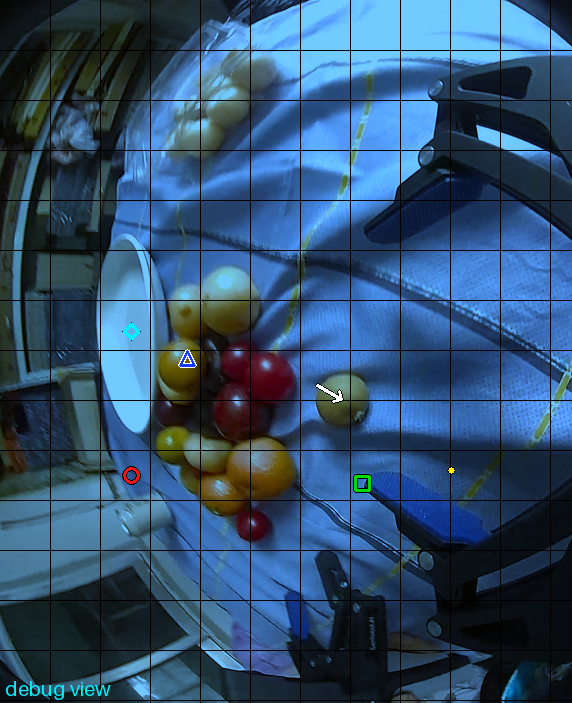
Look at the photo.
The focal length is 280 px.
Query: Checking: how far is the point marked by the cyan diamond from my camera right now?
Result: 36.7 centimetres.
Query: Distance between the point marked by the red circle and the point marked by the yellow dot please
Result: 62.5 centimetres.
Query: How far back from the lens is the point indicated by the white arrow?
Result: 15.1 centimetres.
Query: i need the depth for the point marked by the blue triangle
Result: 20.2 centimetres.
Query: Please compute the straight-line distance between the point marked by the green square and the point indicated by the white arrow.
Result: 6.6 centimetres.
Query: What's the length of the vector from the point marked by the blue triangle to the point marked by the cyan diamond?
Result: 22.8 centimetres.
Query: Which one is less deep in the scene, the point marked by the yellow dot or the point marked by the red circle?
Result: The point marked by the yellow dot.
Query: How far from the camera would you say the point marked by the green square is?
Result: 16.6 centimetres.
